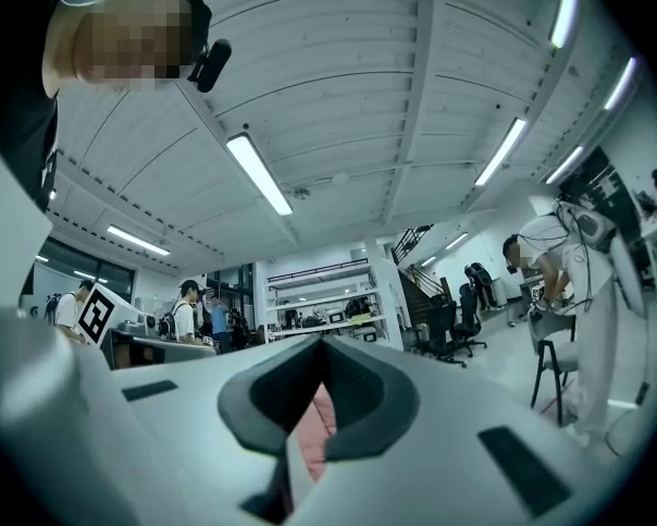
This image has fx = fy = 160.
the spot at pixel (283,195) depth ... 178.1 centimetres.
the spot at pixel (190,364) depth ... 5.3 centimetres.
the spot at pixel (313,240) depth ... 336.6 centimetres.
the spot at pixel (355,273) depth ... 292.3 centimetres.
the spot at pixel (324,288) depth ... 304.5 centimetres.
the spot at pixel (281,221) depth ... 257.3 centimetres.
